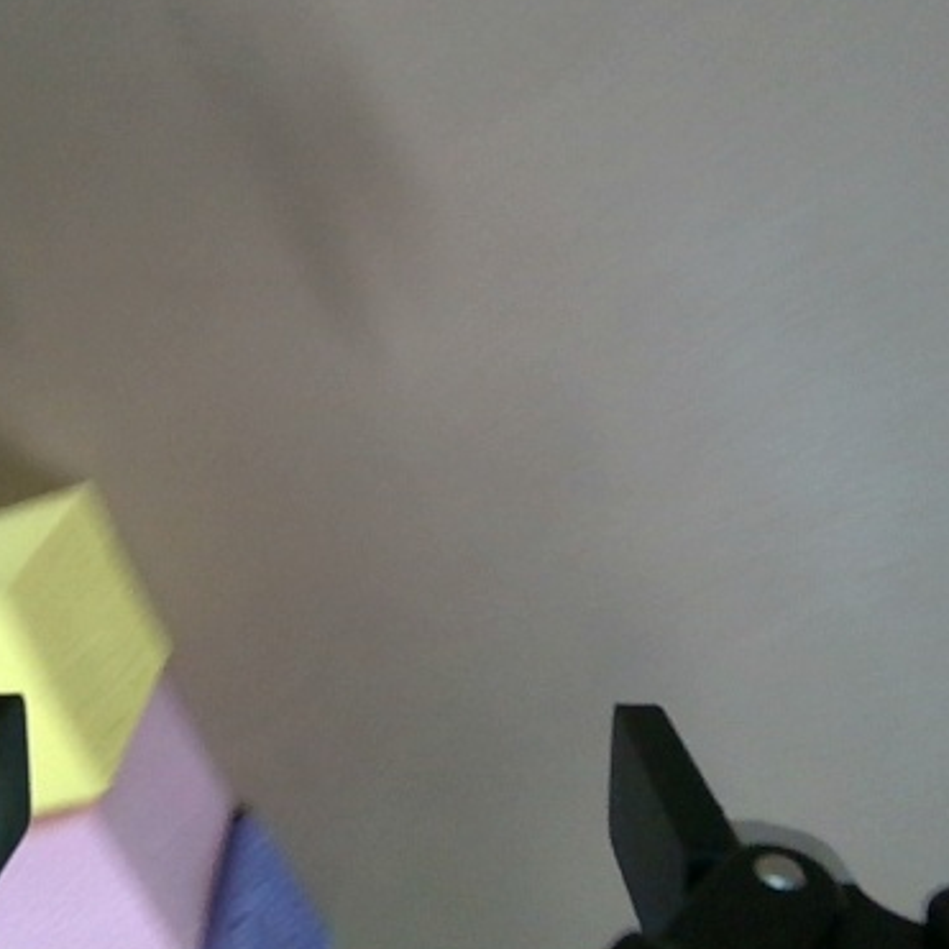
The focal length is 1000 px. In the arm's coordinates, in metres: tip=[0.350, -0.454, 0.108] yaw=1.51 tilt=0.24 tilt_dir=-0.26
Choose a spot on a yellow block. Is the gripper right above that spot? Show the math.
Yellow block: at (8, 599)
Where the gripper would land: (366, 468)
Error right in the image ≈ -0.083 m
Error up in the image ≈ -0.013 m
Image right, in the arm's axes = (cos(yaw), sin(yaw)) = (cos(1.51), sin(1.51)) = (0.061, 0.998)
Image up, in the arm's axes = (-sin(yaw), cos(yaw)) = (-0.998, 0.061)
Move = error right · image right + error up · image up = -0.083 · (0.061, 0.998) + (-0.013) · (-0.998, 0.061) = (0.008, -0.084) m
Goal = tip + move = (0.350, -0.454) + (0.008, -0.084) = (0.358, -0.538) m
Length of the move = √(0.008² + (-0.084)²) = 0.084 m
Lined up (within 0.02 m)? 0.084 ≥ 0.02, so no
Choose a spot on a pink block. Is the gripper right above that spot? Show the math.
Pink block: at (101, 899)
Where the gripper would land: (366, 468)
Error right in the image ≈ -0.067 m
Error up in the image ≈ -0.096 m
Image right, in the arm's axes = (cos(yaw), sin(yaw)) = (cos(1.51), sin(1.51)) = (0.061, 0.998)
Image up, in the arm's axes = (-sin(yaw), cos(yaw)) = (-0.998, 0.061)
Move = error right · image right + error up · image up = -0.067 · (0.061, 0.998) + (-0.096) · (-0.998, 0.061) = (0.092, -0.073) m
Goal = tip + move = (0.350, -0.454) + (0.092, -0.073) = (0.442, -0.527) m
Length of the move = √(0.092² + (-0.073)²) = 0.117 m
Lined up (within 0.02 m)? 0.117 ≥ 0.02, so no
